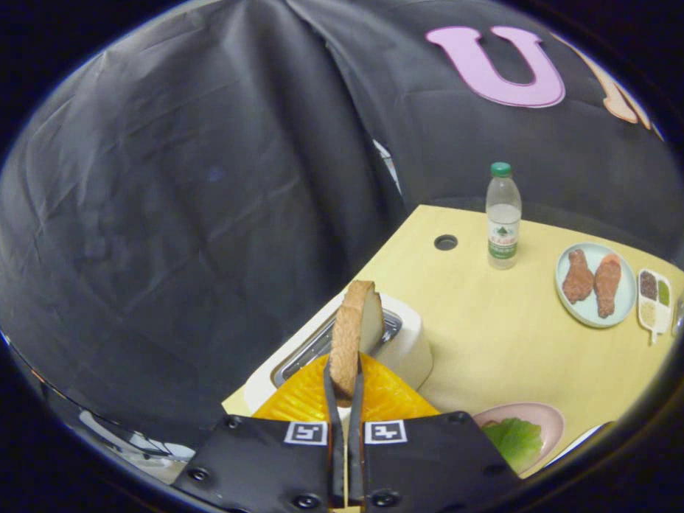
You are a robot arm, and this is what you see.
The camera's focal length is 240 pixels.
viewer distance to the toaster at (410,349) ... 0.198 meters
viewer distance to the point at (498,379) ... 0.242 meters
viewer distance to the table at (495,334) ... 0.302 meters
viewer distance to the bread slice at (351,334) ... 0.118 meters
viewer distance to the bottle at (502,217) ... 0.319 meters
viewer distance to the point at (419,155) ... 0.593 meters
